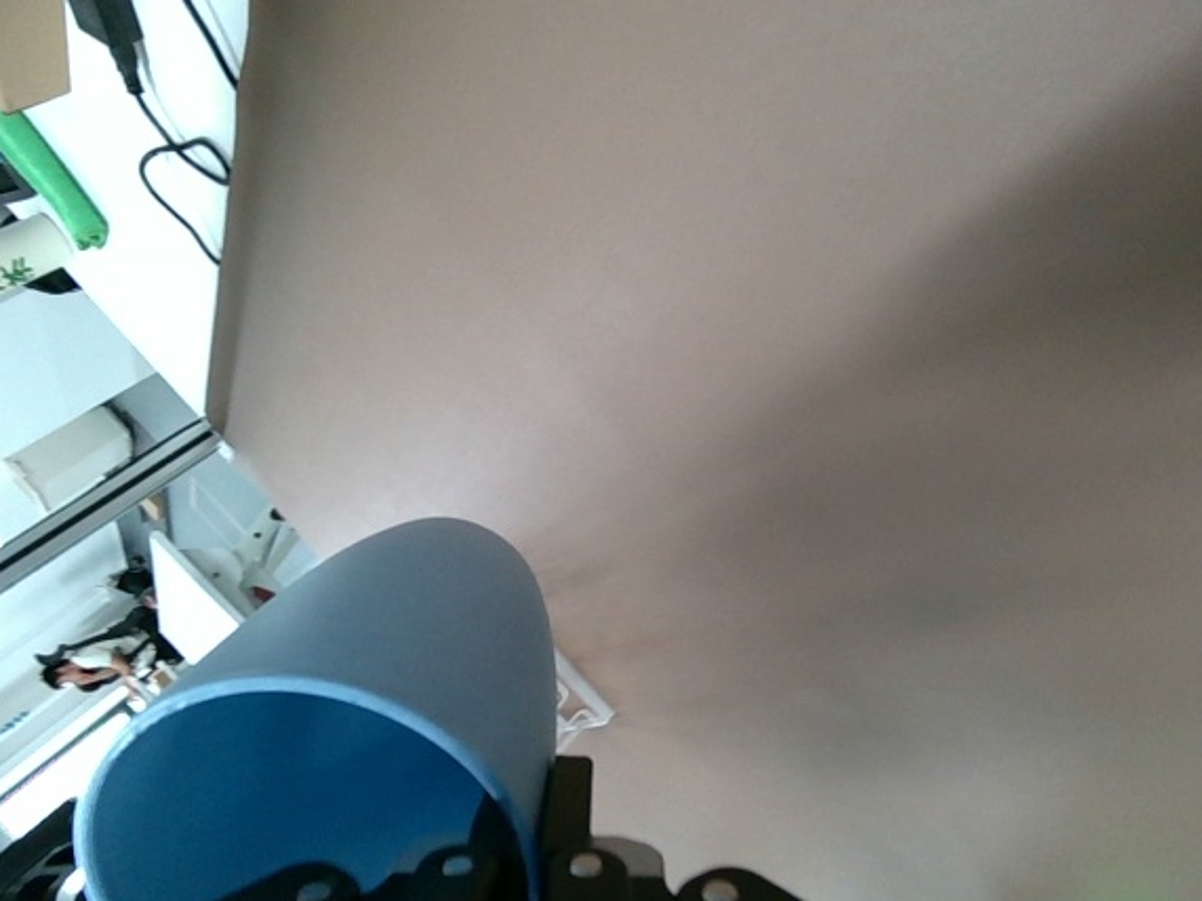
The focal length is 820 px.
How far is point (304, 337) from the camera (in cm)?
80.2
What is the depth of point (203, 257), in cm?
83.7
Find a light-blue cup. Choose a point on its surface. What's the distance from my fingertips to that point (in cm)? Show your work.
Where the fingertips would meet: at (547, 805), depth ≈ 16.4 cm
Light-blue cup: at (346, 735), depth ≈ 19.9 cm
Forward = object depth − fingertip depth = 19.9 − 16.4 = 3.5 cm
Right of the fingertips ≈ -5.2 cm
Down from the fingertips ≈ -0.4 cm
Total distance = √(forward² + right² + down²) = √(3.5² + (-5.2)² + (-0.4)²) = 6.3 cm
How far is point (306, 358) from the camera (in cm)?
83.0
